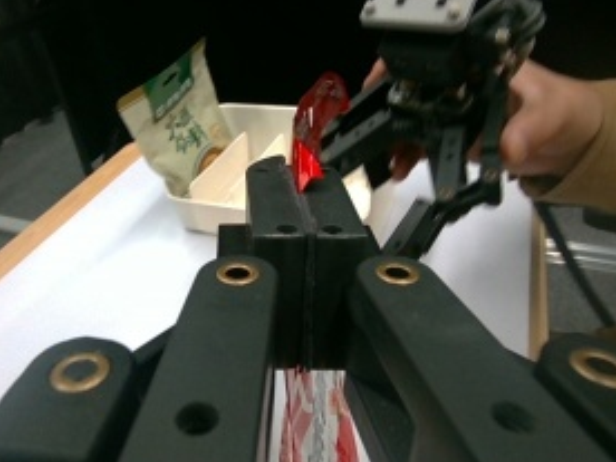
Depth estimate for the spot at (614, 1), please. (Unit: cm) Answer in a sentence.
The camera sees the spot at (614, 1) at a depth of 78.9 centimeters.
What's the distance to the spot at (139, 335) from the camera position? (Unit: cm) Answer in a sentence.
From where the picture was taken, the spot at (139, 335) is about 41.7 centimeters away.
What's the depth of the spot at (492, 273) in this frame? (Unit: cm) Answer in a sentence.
The distance from the camera to the spot at (492, 273) is 45.0 centimeters.
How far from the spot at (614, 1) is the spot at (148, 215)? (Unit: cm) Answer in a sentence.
The direct distance between the spot at (148, 215) and the spot at (614, 1) works out to 77.5 centimeters.
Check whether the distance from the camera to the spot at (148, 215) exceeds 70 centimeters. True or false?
false
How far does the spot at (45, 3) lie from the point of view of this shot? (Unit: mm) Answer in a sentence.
Relative to the camera, the spot at (45, 3) sits at a depth of 1302 millimeters.
